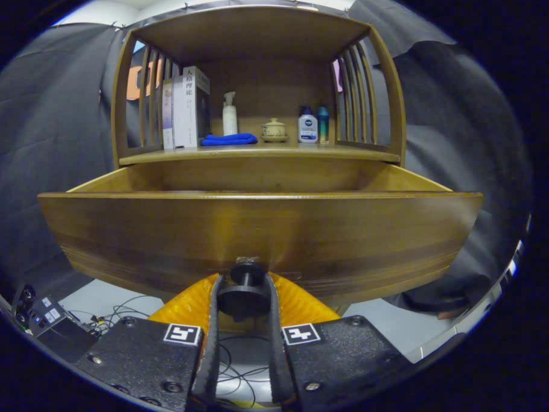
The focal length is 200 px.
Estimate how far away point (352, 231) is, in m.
0.139
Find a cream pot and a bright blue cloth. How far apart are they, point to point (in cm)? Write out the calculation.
Cream pot: at (273, 129), depth ~ 53.3 cm
Bright blue cloth: at (229, 139), depth ~ 48.7 cm
Difference in the image plane ~ 13.4 cm
Depth difference = 53.3 - 48.7 = 4.6 cm
Straight-line distance = sqrt(difference in the image plane**2 + depth difference**2) = sqrt(13.4**2 + 4.6**2) = 14.2 cm
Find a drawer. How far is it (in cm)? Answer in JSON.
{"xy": [259, 231], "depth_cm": 14.0}
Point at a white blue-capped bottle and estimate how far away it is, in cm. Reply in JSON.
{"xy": [307, 125], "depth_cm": 55.4}
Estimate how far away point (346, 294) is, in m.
0.159
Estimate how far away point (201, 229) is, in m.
0.140
